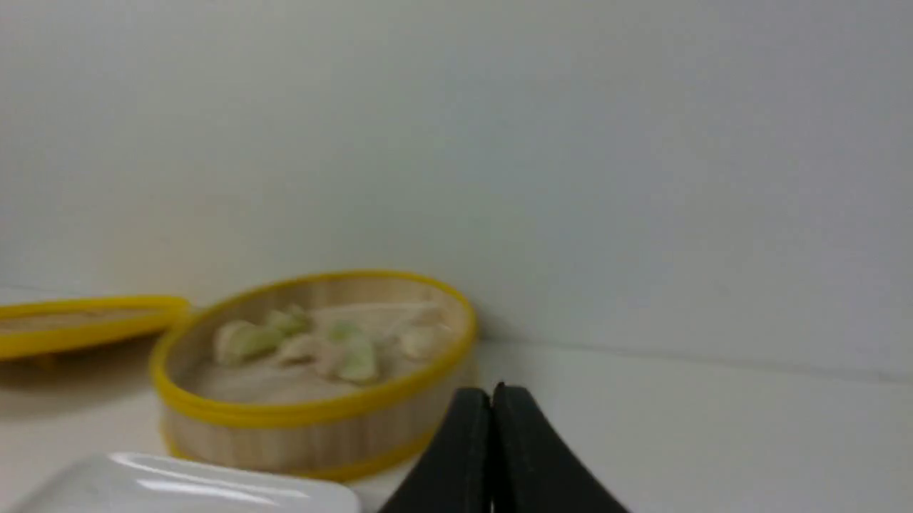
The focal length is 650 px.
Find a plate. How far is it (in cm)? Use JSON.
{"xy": [185, 489], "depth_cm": 45.9}
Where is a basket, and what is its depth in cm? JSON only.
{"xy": [314, 434], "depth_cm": 45.6}
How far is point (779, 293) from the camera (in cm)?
57.2
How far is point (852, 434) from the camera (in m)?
0.508
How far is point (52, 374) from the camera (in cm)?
63.3
